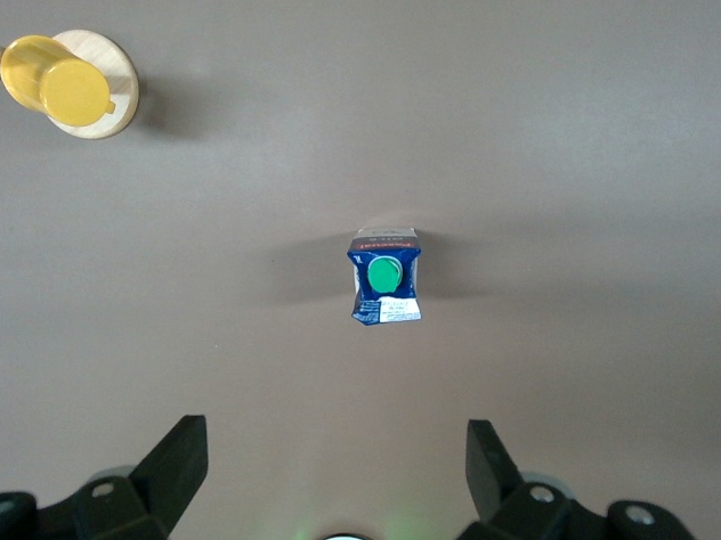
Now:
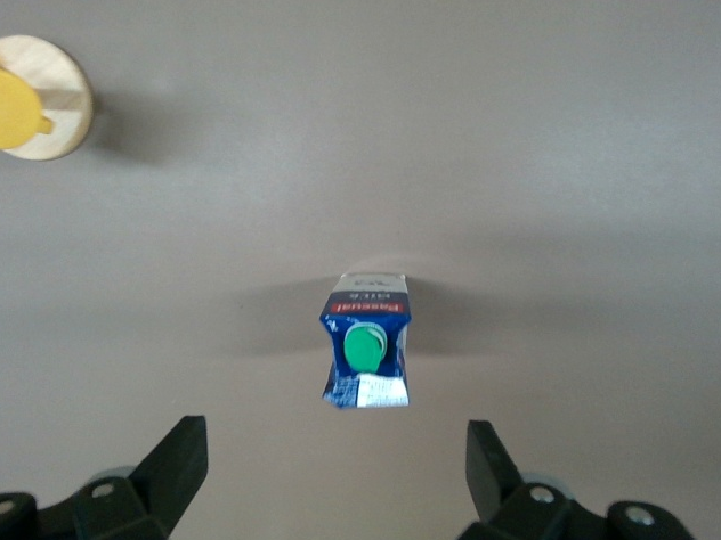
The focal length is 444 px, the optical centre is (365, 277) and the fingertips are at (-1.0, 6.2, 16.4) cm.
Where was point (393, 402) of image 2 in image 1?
[408, 317]
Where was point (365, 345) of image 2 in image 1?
[385, 272]
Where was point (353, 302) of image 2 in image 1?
[372, 243]
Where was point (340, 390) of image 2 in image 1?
[366, 309]
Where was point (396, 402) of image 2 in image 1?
[411, 317]
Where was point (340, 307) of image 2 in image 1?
[362, 246]
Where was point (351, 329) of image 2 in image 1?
[373, 261]
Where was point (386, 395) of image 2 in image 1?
[403, 312]
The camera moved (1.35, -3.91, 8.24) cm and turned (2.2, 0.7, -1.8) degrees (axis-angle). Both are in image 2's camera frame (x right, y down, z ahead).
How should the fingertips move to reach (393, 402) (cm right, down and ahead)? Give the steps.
In image 1: (408, 317)
Lens distortion: small
With the camera's turn undone = (408, 317) rotated by (-2.2, -0.7, 1.8) degrees = (401, 335)
Shift in y = 335 - 402 = -67 px
Pixels from centre = 335 - 277 = 58 px
Depth = (focal length × move down - pixels from centre × move ahead) / shift = (444 × (-3.91) - 58 × 8.24) / (-67) = (-1736.04 - 477.92) / (-67) = -2213.96 / (-67) = 33.0 cm
Right of the camera = (x - centre x) × depth / focal length = (393 - 365) × 33.0 / 444 = 2.1 cm
Down from the camera = (y - centre y) × depth / focal length = (402 - 277) × 33.0 / 444 = 9.3 cm
From the fingertips = (right, down, depth) - fingertips = (2.1, 9.3, 33.0) - (-1.0, 6.2, 16.4) = (3.1, 3.1, 16.6) cm
Between the fingers? no
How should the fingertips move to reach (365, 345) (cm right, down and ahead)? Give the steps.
In image 1: (385, 272)
Lens distortion: small
With the camera's turn undone = (385, 272) rotated by (-2.2, -0.7, 1.8) degrees = (379, 290)
Shift in y = 290 - 345 = -55 px
Pixels from centre = 290 - 277 = 13 px
Depth = (focal length × move down - pixels from centre × move ahead) / shift = (444 × (-3.91) - 13 × 8.24) / (-55) = (-1736.04 - 107.12) / (-55) = -1843.16 / (-55) = 33.5 cm
Right of the camera = (x - centre x) × depth / focal length = (365 - 365) × 33.5 / 444 = 0.0 cm
Down from the camera = (y - centre y) × depth / focal length = (345 - 277) × 33.5 / 444 = 5.1 cm
From the fingertips = (right, down, depth) - fingertips = (0.0, 5.1, 33.5) - (-1.0, 6.2, 16.4) = (1.0, -1.1, 17.1) cm
Between the fingers? no
